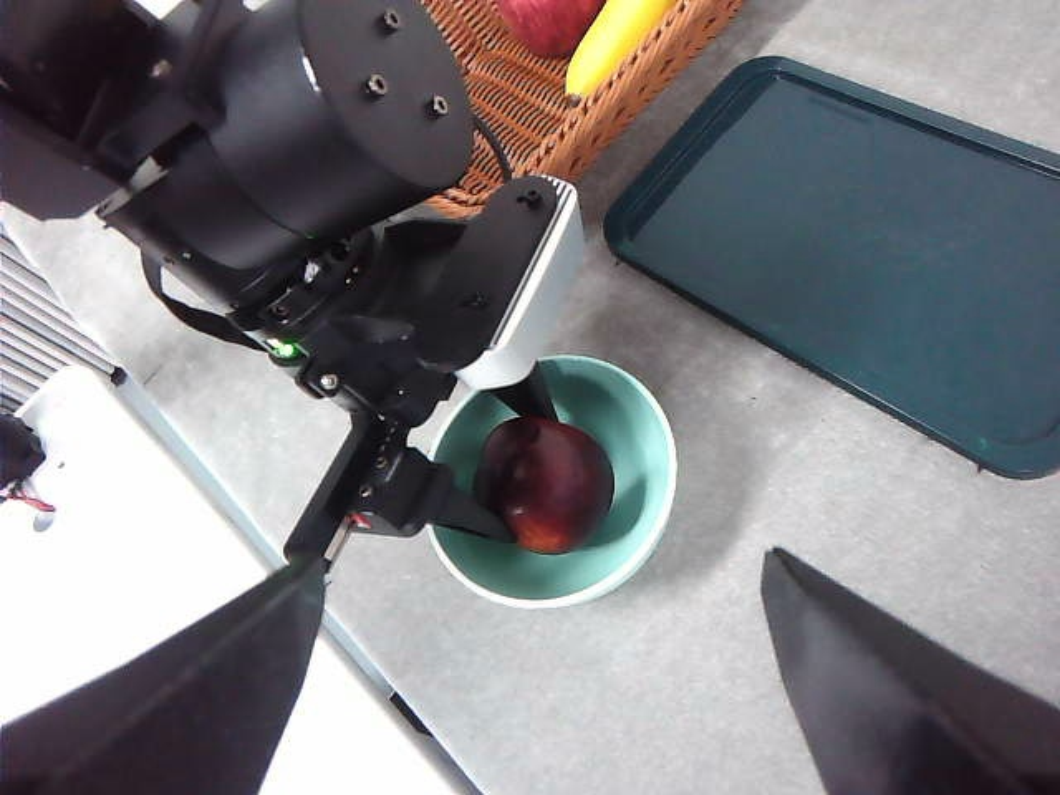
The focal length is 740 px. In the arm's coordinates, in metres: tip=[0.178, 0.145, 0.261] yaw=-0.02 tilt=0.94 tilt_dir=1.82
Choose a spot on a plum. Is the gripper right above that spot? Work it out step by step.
Plum: pixel (542, 484)
Where the gripper would land: (729, 733)
Offset right in the image ≈ -0.060 m
Offset up in the image ≈ 0.092 m
Image right, in the arm's axes = (cos(yaw), sin(yaw)) = (cos(-0.02), sin(-0.02)) = (1.000, -0.020)
Image up, in the arm's axes = (-sin(yaw), cos(yaw)) = (0.020, 1.000)
Move = offset right * image right + offset up * image up = -0.060 * (1.000, -0.020) + 0.092 * (0.020, 1.000) = (-0.058, 0.093) m
Goal = tip + move = (0.178, 0.145) + (-0.058, 0.093) = (0.120, 0.238) m
Length of the move = sqrt((-0.058)^2 + 0.093^2) = 0.110 m
Lined up (within 0.02 m)? 0.110 >= 0.02, so no
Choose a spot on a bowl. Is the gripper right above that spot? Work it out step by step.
Bowl: pixel (650, 434)
Where the gripper would land: (729, 733)
Offset right in the image ≈ -0.016 m
Offset up in the image ≈ 0.124 m
Image right, in the arm's axes = (cos(yaw), sin(yaw)) = (cos(-0.02), sin(-0.02)) = (1.000, -0.020)
Image up, in the arm's axes = (-sin(yaw), cos(yaw)) = (0.020, 1.000)
Move = offset right * image right + offset up * image up = -0.016 * (1.000, -0.020) + 0.124 * (0.020, 1.000) = (-0.014, 0.124) m
Goal = tip + move = (0.178, 0.145) + (-0.014, 0.124) = (0.164, 0.269) m
Length of the move = sqrt((-0.014)^2 + 0.124^2) = 0.125 m
Lined up (within 0.02 m)? 0.125 >= 0.02, so no
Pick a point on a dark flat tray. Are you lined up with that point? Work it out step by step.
Dark flat tray: pixel (862, 249)
Where the gripper would land: (729, 733)
Offset right in the image ≈ 0.096 m
Offset up in the image ≈ 0.229 m
Image right, in the arm's axes = (cos(yaw), sin(yaw)) = (cos(-0.02), sin(-0.02)) = (1.000, -0.020)
Image up, in the arm's axes = (-sin(yaw), cos(yaw)) = (0.020, 1.000)
Move = offset right * image right + offset up * image up = 0.096 * (1.000, -0.020) + 0.229 * (0.020, 1.000) = (0.101, 0.227) m
Goal = tip + move = (0.178, 0.145) + (0.101, 0.227) = (0.279, 0.372) m
Length of the move = sqrt(0.101^2 + 0.227^2) = 0.248 m
Lined up (within 0.02 m)? 0.248 >= 0.02, so no
